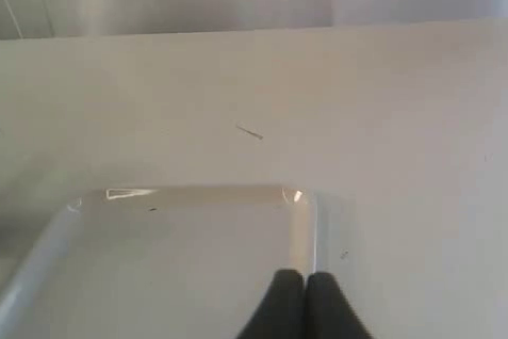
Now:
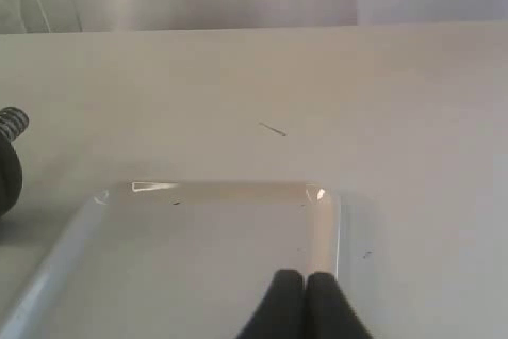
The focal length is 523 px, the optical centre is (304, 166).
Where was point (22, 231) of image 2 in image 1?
out of view
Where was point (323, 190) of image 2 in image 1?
[300, 192]
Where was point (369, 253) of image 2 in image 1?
[346, 253]
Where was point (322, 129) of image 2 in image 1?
[298, 131]
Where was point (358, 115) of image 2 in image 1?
[334, 116]
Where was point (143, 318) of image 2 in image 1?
[119, 326]
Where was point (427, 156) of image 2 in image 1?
[402, 155]
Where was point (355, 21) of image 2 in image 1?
[330, 22]
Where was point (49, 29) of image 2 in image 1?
[20, 34]
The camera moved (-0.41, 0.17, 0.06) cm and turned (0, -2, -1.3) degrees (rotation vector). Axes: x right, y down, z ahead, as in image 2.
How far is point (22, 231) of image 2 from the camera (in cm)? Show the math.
Same point in image 1: out of view, so can't triangulate
Depth ≈ 36.6 cm
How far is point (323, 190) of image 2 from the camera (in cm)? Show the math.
Same point in image 1: (300, 192)
Lens distortion: small
With the camera's turn undone = (300, 192) rotated by (0, 2, 1.3) degrees = (318, 192)
Parallax in x = 318 − 323 = -5 px, too small to triangulate
Depth ≈ 37.2 cm
